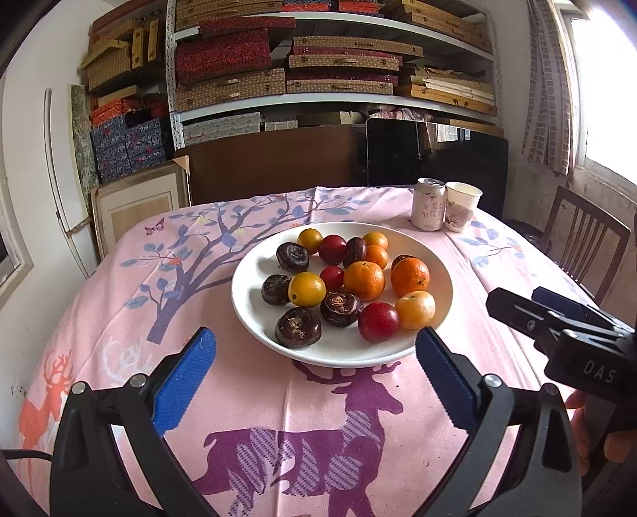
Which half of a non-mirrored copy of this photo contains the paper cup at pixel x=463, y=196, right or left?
right
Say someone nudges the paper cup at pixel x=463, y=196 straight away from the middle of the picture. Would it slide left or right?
right
